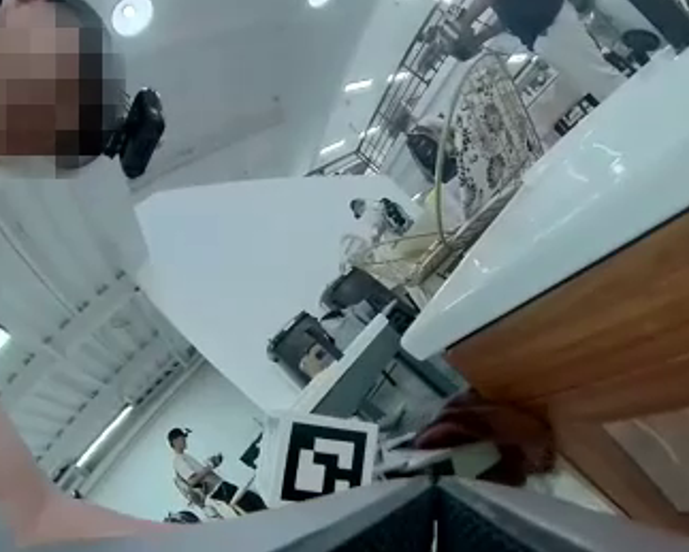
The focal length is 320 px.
**Question:** Distance of the point at (551, 276) from the lens, in inches? Number only.
**Answer:** 5.4

**Question:** How far do you reckon the point at (551, 276) is from the point at (519, 160), in inches? Number only.
**Answer:** 28.7

**Question:** how far away is the point at (519, 160) from the camera in this shot
(in inches) Number only.
**Answer:** 28.3

**Question:** Which sits further from the lens, the point at (551, 457) or the point at (259, 352)?
**Answer:** point at (259, 352)

**Question:** how far the point at (530, 256) from the point at (259, 352)
(in inches) Number only.
**Answer:** 134.6

**Question:** From the camera, how far is the point at (530, 256), in inches? Number only.
**Answer:** 5.6

**Question:** How do the point at (410, 346) and the point at (679, 386) compare, which is closer to the camera?
**Answer:** point at (679, 386)

**Question:** Give me the direct distance from the point at (410, 346) to the point at (679, 386). (in inches) Number only.
**Answer:** 7.6

